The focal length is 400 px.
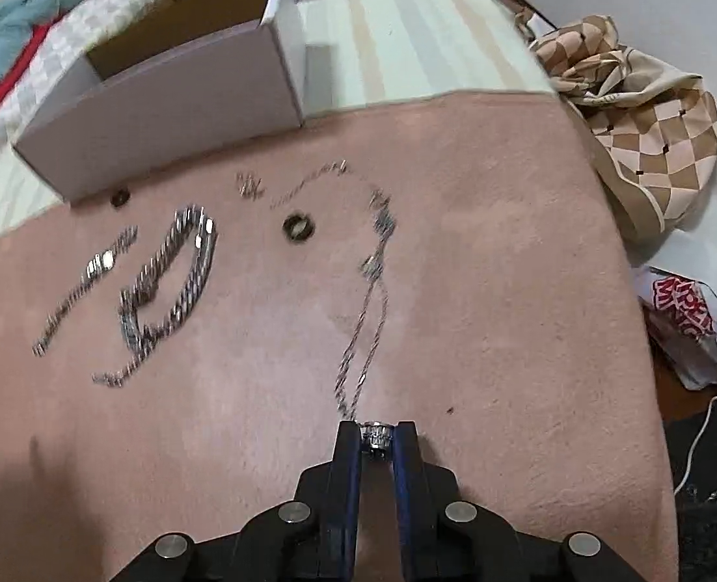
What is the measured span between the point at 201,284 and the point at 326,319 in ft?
0.206

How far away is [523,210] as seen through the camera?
164 mm

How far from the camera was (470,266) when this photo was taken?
0.155 m

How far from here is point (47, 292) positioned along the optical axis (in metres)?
0.192

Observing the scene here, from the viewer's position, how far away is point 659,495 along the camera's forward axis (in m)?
0.102

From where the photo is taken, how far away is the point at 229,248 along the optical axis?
0.584ft

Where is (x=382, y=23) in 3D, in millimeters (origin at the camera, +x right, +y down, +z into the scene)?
(16, -213, 267)

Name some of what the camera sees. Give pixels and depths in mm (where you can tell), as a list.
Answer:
- dark ring [299, 228]
- thick silver chain [170, 286]
- silver pendant [377, 437]: 124 mm
- bracelet [86, 286]
- pink blanket [509, 279]: 150 mm
- thin chain necklace [371, 293]

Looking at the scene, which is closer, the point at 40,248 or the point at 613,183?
the point at 40,248

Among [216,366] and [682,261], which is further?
[682,261]

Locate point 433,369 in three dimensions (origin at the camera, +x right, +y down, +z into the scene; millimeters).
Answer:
(26, 27, 138)

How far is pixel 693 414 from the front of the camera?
1.486 ft

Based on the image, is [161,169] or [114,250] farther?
[161,169]

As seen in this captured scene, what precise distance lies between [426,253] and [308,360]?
0.063 meters

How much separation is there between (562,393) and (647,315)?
49.2 centimetres

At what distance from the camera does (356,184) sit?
184 mm

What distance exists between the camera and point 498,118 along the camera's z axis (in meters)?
0.196

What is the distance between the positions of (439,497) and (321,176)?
156 millimetres
